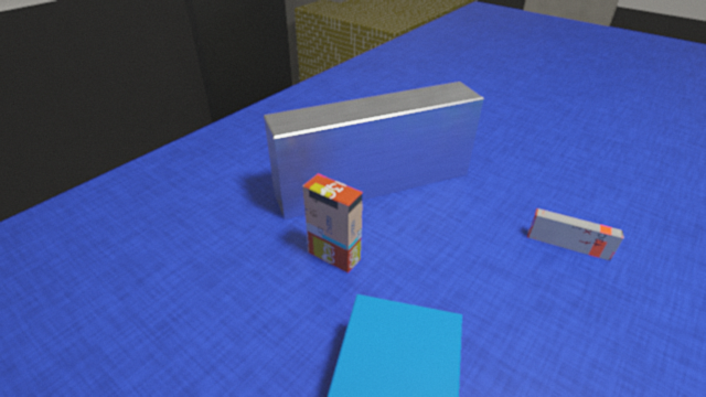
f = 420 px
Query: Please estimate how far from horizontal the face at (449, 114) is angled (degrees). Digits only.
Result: 90
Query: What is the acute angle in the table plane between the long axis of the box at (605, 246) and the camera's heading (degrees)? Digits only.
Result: 66
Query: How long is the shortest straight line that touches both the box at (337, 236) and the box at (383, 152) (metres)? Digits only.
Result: 0.033
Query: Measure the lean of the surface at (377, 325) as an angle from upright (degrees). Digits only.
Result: 90
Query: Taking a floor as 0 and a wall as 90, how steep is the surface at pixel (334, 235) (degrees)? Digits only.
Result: 90
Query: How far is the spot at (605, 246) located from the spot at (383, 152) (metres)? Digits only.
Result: 0.176
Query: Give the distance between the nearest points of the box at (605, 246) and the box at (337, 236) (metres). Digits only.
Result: 0.132
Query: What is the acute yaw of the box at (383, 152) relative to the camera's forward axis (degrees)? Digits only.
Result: 68
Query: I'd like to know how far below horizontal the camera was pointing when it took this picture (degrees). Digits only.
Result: 39
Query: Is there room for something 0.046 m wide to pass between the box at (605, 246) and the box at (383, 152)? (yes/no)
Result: yes
